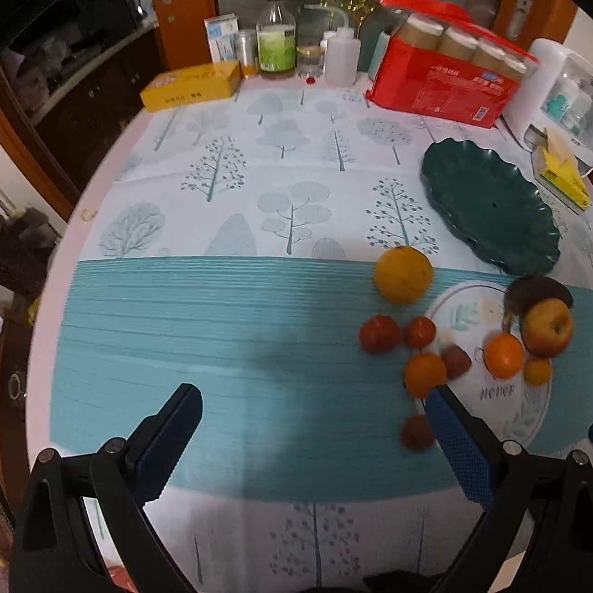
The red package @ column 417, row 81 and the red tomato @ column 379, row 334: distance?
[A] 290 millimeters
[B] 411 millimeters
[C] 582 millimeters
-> [B]
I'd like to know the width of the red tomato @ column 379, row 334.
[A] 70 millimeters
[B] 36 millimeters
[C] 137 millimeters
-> [B]
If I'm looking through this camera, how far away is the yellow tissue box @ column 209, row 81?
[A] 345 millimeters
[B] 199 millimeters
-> [A]
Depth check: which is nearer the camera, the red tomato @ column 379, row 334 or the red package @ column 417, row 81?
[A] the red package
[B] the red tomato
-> [B]
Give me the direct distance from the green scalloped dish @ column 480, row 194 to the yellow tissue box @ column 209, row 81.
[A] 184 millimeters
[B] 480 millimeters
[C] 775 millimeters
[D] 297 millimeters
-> [B]
